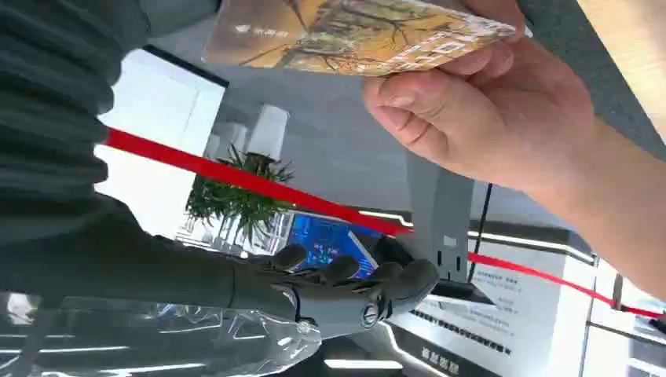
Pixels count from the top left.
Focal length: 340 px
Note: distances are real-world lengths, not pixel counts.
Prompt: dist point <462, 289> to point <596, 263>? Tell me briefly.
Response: Around 4.86 meters.

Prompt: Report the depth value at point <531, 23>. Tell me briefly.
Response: About 1.25 meters.

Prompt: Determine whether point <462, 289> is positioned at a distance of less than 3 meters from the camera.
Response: yes

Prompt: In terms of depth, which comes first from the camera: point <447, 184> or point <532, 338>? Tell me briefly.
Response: point <447, 184>

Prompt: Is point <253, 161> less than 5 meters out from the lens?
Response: yes

